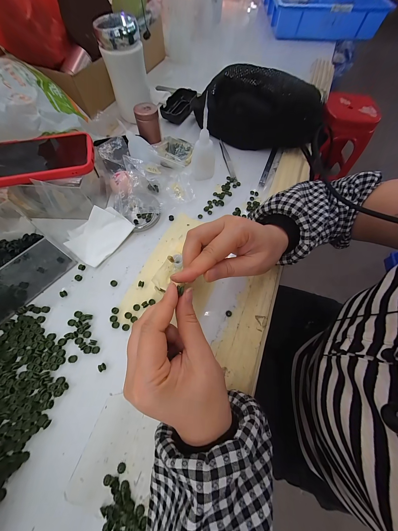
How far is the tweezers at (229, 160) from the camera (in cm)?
38.4
